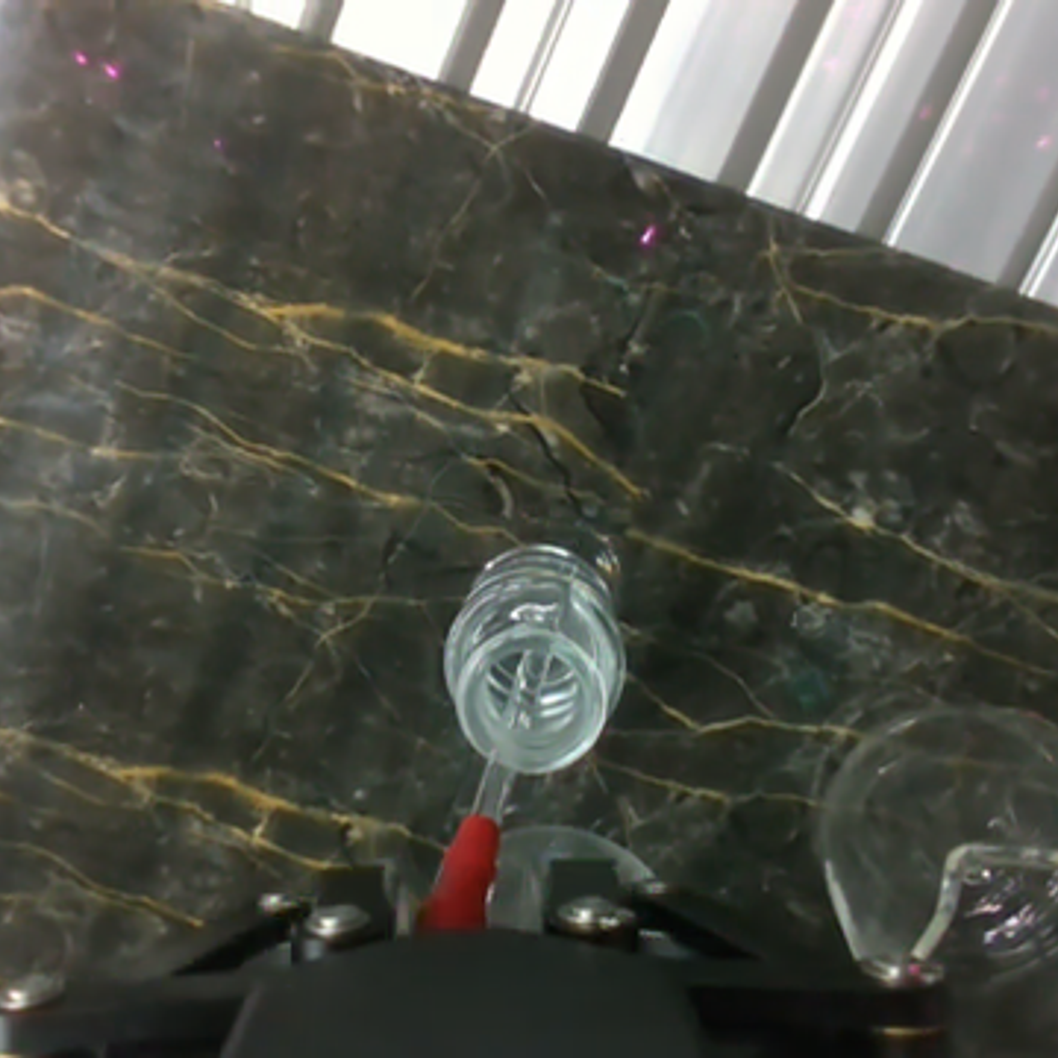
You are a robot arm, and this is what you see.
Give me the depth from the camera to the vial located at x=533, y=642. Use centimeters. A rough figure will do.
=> About 31 centimeters
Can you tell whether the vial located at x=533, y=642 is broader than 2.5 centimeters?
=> Yes
